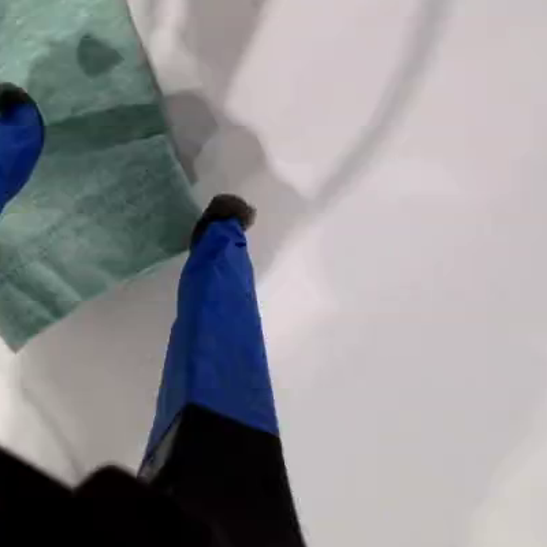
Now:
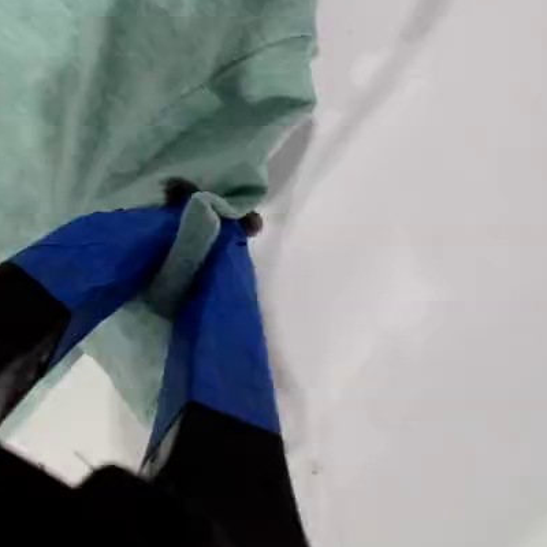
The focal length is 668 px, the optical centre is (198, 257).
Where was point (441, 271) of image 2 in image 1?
[298, 252]
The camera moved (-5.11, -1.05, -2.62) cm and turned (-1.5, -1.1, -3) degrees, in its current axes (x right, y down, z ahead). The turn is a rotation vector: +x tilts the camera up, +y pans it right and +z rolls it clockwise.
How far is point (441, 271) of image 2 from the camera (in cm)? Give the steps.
In image 1: (298, 252)
Lens distortion: small
Without the rotation = (298, 252) rotated by (1.5, 1.1, 3) degrees = (312, 240)
Shift in x = 312 - 441 = -129 px
Pixels from centre = 312 - 198 = 114 px
Depth = (focal length · move right - pixels from centre · move ahead) / shift = (668 · (-5.11) - 114 · (-2.62)) / (-129) = (-3413.48 - (-298.68)) / (-129) = -3114.8 / (-129) = 24.1 cm
